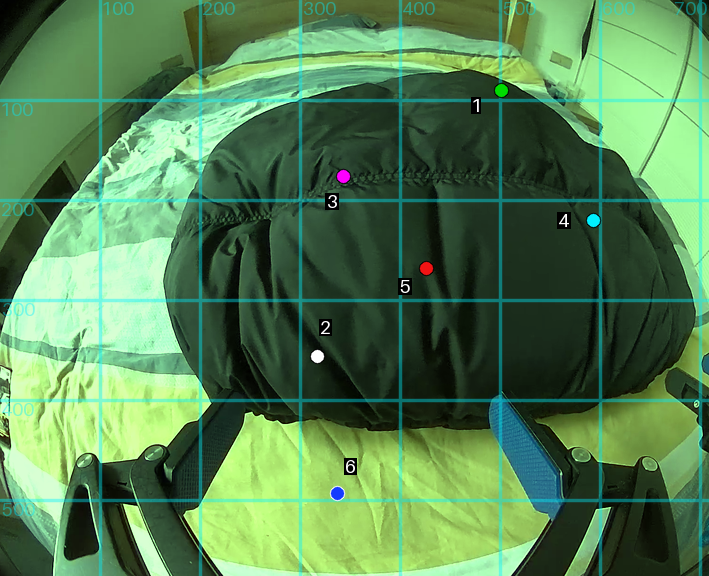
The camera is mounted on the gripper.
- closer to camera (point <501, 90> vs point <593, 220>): point <593, 220>
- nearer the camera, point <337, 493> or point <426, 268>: point <426, 268>
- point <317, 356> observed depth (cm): 14.3
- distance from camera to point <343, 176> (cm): 17.7
